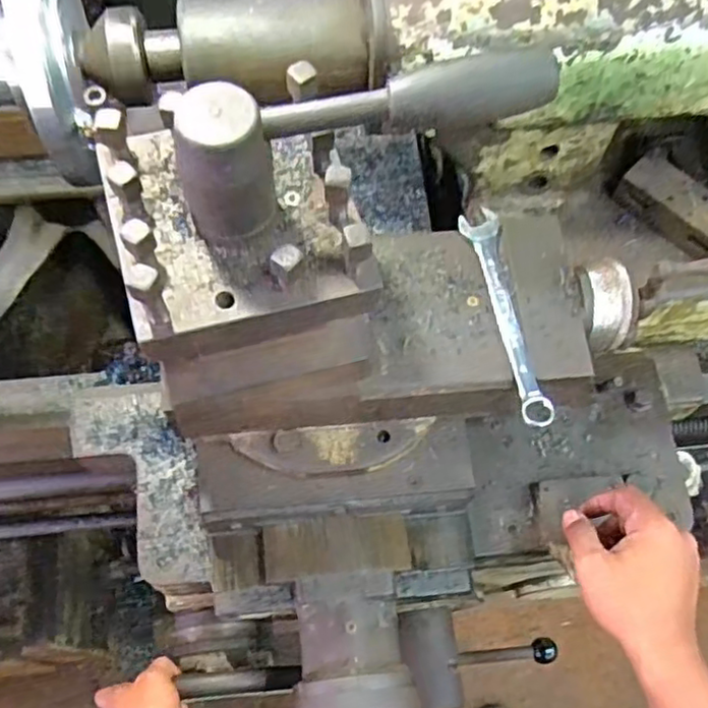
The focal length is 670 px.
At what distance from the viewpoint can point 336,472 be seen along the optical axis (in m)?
0.52

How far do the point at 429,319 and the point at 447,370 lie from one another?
4.3cm

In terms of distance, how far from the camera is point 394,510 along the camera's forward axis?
1.757ft

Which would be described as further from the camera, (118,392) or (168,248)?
(118,392)

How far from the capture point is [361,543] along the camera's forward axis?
0.53 meters

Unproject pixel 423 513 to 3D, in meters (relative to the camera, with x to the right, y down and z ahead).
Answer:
(0.058, 0.142, 0.551)

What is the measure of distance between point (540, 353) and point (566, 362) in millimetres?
20

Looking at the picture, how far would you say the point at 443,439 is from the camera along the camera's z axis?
0.55 m

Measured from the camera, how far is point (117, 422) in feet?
1.95

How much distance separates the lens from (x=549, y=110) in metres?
0.57

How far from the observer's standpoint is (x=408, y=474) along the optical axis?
52.6 centimetres

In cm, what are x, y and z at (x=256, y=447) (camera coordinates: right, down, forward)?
(-7.6, 8.1, 51.7)

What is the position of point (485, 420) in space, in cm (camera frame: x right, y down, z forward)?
(11.7, 7.0, 60.4)

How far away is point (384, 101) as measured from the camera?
35.8 cm

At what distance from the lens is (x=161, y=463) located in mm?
577

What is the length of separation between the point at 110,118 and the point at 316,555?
0.33 m

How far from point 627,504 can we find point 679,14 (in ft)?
1.10

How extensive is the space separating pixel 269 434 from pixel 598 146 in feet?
1.24

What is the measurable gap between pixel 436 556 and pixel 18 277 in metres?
0.59
